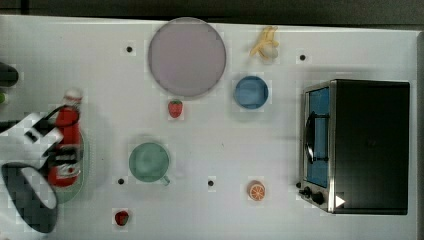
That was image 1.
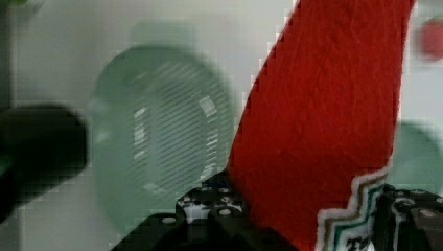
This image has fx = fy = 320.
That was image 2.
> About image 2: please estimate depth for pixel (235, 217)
10.7cm, roughly.
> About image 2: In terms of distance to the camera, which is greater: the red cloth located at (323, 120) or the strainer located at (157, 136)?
The strainer is the farther one.
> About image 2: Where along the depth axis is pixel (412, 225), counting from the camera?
Maybe 10.5cm.
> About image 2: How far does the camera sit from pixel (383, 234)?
About 12.5cm from the camera.
